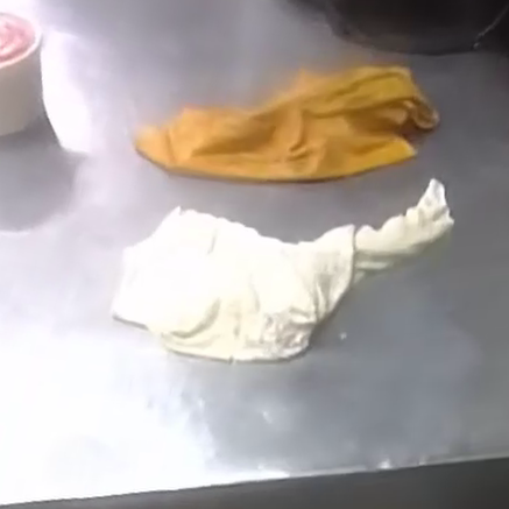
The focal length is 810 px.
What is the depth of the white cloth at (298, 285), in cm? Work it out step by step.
Edge pixels: (122, 261), (453, 225)
Physical span ~ 26.1 cm
Span in pixels = sqrt((453 - 122)**2 + (261 - 225)**2) = 333 px
Depth = focal length * physical span / span in pixels = 810 * 26.1 / 333 = 63.5 cm
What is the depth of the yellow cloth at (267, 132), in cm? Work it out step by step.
Edge pixels: (135, 147), (438, 114)
Physical span ~ 27.9 cm
Span in pixels = sqrt((438 - 135)**2 + (147 - 114)**2) = 305 px
Depth = focal length * physical span / span in pixels = 810 * 27.9 / 305 = 74.1 cm
